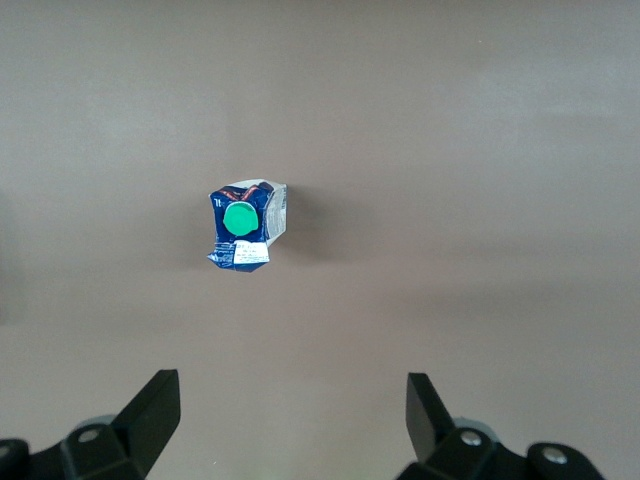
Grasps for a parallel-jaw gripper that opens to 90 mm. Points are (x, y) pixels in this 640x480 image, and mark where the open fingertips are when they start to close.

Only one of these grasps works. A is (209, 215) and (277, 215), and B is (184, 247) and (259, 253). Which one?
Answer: A

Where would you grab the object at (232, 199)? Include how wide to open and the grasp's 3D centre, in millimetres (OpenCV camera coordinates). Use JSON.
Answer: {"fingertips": [[211, 227], [277, 224]], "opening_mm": 71, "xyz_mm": [-83, -17, 410]}

